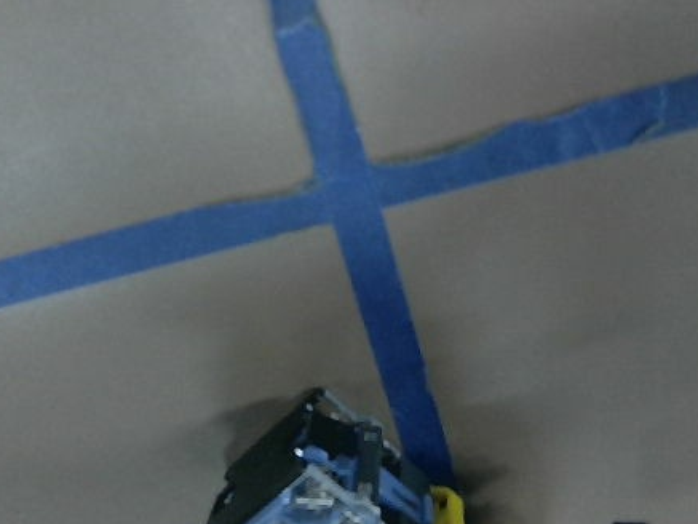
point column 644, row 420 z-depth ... 6.4 in.
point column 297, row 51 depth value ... 5.3 in.
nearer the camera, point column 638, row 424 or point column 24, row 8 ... Point column 24, row 8.
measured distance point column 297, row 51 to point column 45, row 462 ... 4.4 in.
